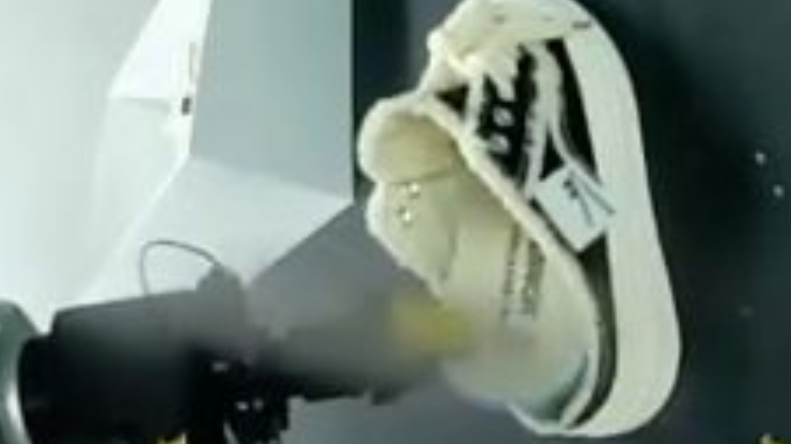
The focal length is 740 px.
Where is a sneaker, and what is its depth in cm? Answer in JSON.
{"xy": [502, 166], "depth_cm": 30.5}
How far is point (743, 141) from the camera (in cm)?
31.8
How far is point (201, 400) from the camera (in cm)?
26.4
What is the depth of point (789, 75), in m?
0.306
